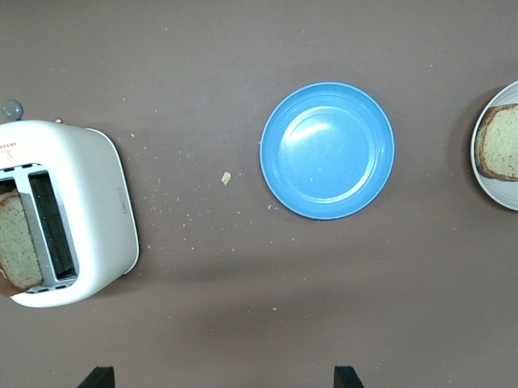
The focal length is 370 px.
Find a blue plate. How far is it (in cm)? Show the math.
Position in the image: (327, 146)
Opposite edges: (327, 82), (327, 218)
Size in the image = 218 - 82 = 136 px
True size ~ 20.0 cm
Distance from the camera = focal length * true size / size in the image = 370 * 20.0 / 136 = 54.4 cm
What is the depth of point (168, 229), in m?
0.596
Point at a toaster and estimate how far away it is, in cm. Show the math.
Position in the image: (64, 170)
Opposite edges: (30, 119), (79, 300)
Size in the image = sqrt((79 - 30)**2 + (300 - 119)**2) = 188 px
True size ~ 21.6 cm
Distance from the camera = focal length * true size / size in the image = 370 * 21.6 / 188 = 42.5 cm
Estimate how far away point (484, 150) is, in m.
0.541
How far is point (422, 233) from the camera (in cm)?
59.1
